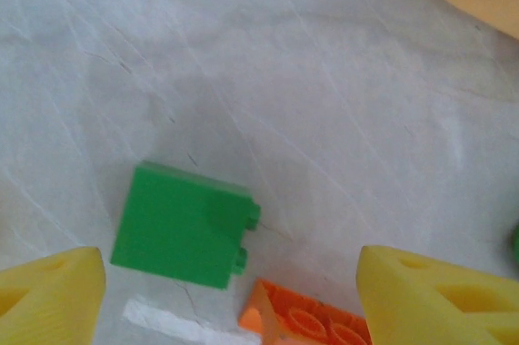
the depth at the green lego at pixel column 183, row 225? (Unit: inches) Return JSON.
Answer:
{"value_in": 4.3}
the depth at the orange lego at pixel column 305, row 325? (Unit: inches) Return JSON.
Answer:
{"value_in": 4.6}
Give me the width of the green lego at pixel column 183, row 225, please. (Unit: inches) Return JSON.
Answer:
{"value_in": 1.5}
